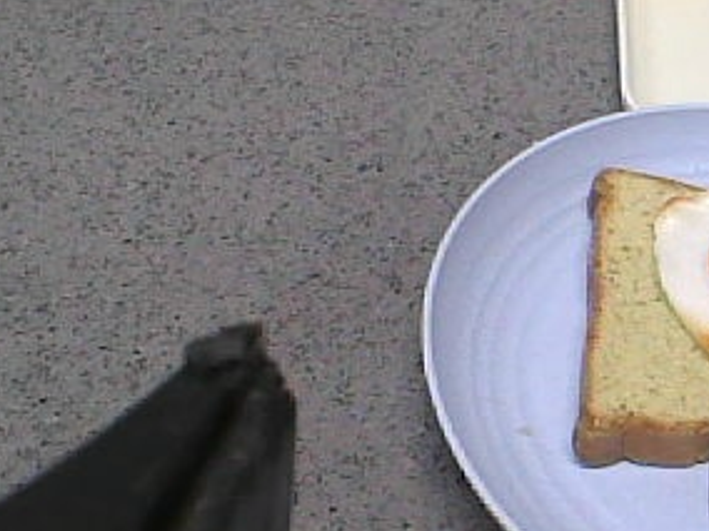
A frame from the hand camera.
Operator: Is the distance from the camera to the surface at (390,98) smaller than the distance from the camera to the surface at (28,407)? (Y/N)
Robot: N
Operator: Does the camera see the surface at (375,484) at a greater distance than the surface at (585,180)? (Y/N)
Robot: N
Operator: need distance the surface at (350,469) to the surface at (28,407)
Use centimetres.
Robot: 10.2 centimeters
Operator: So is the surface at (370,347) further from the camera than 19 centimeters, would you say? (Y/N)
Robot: Y
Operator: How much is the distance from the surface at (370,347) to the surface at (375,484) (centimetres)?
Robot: 5.3 centimeters
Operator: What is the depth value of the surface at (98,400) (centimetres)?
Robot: 40.3 centimeters
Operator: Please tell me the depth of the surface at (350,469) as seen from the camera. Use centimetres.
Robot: 38.0 centimeters
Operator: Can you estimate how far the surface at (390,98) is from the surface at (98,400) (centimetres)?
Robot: 17.7 centimeters
